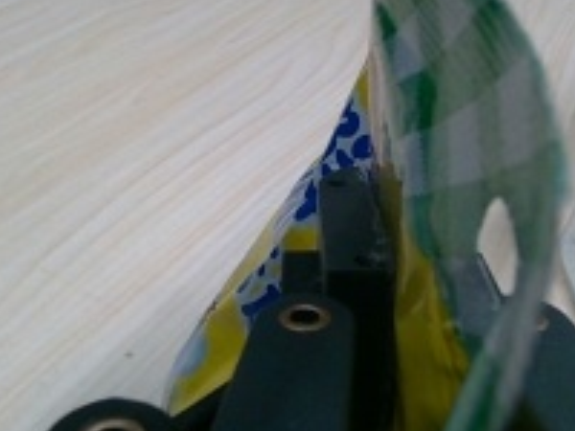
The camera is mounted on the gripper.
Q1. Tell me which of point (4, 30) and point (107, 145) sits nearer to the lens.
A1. Point (107, 145)

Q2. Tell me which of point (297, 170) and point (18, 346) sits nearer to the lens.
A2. Point (18, 346)

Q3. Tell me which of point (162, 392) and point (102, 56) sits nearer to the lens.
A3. Point (162, 392)

